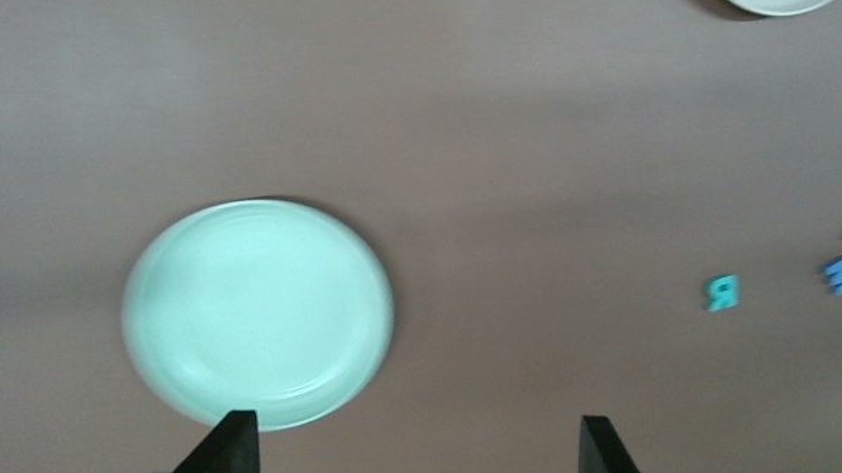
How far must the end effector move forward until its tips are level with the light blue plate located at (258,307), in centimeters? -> Ignoring sideways offset, the light blue plate located at (258,307) is ahead of the fingertips along the tool axis by 29.1 cm.
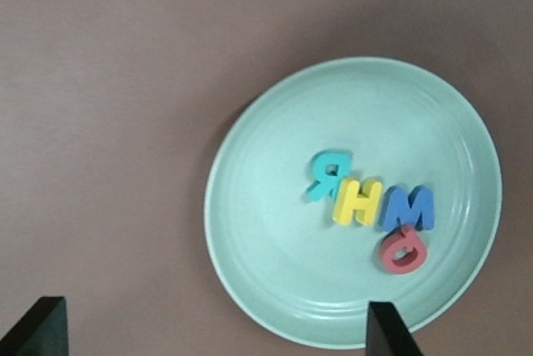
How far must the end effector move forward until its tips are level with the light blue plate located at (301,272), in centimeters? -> Ignoring sideways offset, the light blue plate located at (301,272) is ahead of the fingertips along the tool axis by 19.1 cm.
